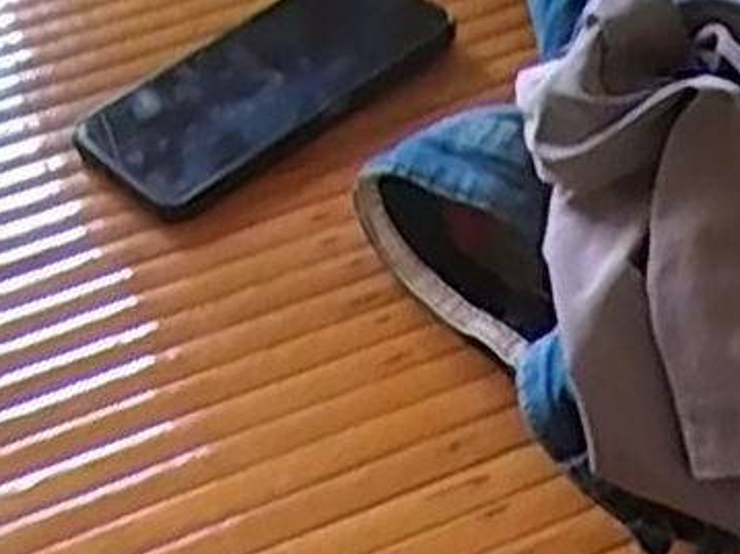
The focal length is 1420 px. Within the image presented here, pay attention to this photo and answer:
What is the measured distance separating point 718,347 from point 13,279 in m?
0.294

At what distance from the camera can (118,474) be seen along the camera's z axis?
19.65 inches

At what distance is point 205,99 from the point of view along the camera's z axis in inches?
24.00

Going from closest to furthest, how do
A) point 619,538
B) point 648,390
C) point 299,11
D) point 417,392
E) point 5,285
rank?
point 648,390, point 619,538, point 417,392, point 5,285, point 299,11

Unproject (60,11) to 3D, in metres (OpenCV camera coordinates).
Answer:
(-0.151, -0.129, 0.691)

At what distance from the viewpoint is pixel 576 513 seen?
467 mm

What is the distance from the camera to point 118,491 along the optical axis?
1.615 feet

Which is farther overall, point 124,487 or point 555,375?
point 124,487

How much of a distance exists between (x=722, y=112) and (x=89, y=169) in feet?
0.983

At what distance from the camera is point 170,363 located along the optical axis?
20.82 inches

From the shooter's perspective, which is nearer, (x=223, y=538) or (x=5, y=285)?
(x=223, y=538)

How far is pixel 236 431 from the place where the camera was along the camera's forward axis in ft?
1.662

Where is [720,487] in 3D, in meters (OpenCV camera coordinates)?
(0.099, 0.060, 0.406)

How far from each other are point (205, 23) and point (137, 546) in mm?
283

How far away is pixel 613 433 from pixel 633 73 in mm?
114

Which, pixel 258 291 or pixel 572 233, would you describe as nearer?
pixel 572 233

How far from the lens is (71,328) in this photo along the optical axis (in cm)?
55.7

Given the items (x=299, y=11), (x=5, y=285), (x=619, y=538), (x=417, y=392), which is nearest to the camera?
(x=619, y=538)

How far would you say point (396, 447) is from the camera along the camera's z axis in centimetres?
49.5

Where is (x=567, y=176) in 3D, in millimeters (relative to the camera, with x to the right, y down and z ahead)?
(62, -32, 448)

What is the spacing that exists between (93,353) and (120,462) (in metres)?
0.058

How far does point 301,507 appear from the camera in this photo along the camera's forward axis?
48.2 centimetres
